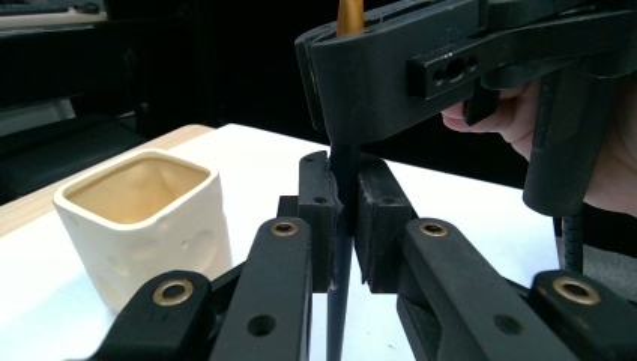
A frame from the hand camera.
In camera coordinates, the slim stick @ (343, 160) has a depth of 9.2 cm.
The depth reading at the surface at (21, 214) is 38.4 cm.
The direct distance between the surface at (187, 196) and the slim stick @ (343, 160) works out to 14.4 cm.
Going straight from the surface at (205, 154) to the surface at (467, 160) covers 86.8 cm.
